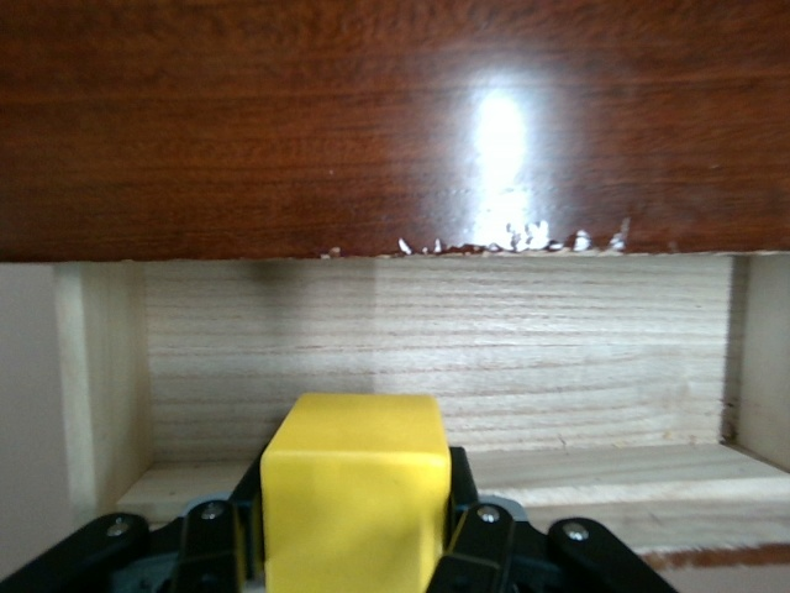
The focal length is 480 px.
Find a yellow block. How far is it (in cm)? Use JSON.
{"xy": [354, 466], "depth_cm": 12.5}
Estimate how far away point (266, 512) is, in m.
0.126
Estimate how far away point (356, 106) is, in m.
0.147
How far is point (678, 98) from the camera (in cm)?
15.4
